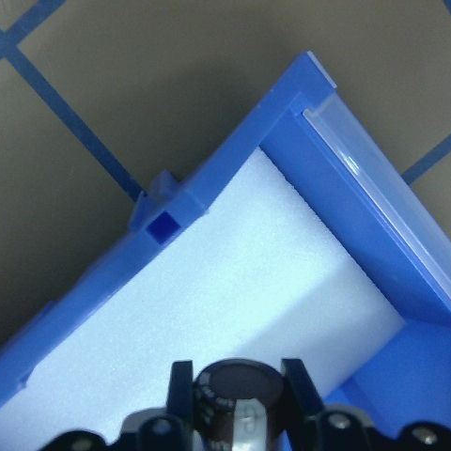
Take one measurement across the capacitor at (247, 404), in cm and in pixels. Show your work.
True size ≈ 2.5 cm
Endpoints: (194, 404), (280, 404)
Size in pixels = 280 - 194 = 86 px
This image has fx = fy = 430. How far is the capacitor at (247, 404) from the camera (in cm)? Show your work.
Depth = focal length * true size / size in pixels = 430 * 2.5 / 86 = 12.5 cm
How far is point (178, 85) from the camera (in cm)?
28.3
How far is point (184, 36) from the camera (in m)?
0.277
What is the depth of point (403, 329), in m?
0.317
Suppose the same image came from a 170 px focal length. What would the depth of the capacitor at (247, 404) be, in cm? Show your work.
Depth = focal length * true size / size in pixels = 170 * 2.5 / 86 = 4.9 cm
